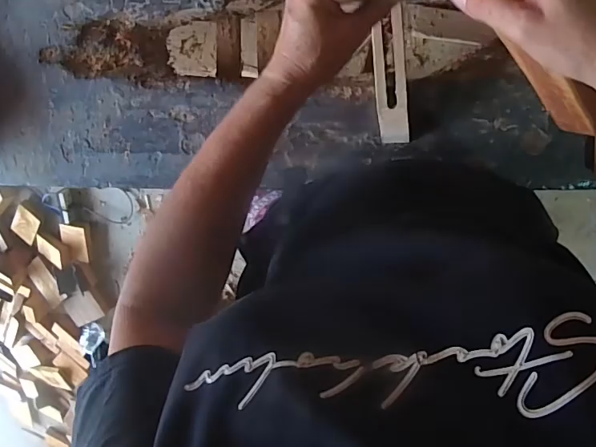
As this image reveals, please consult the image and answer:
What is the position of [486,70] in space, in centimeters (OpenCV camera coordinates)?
(22.3, -18.1, 53.8)

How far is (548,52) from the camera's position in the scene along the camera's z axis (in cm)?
25.6

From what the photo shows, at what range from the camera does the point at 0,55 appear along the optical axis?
0.628 m

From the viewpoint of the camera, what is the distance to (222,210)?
36.7 cm

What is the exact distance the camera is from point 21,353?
67.00 inches

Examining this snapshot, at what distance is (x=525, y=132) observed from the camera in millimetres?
538

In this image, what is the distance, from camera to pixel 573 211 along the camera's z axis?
1.248 meters

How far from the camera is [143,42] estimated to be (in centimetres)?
61.8

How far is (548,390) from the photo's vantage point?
0.581ft

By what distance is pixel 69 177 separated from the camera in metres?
0.669
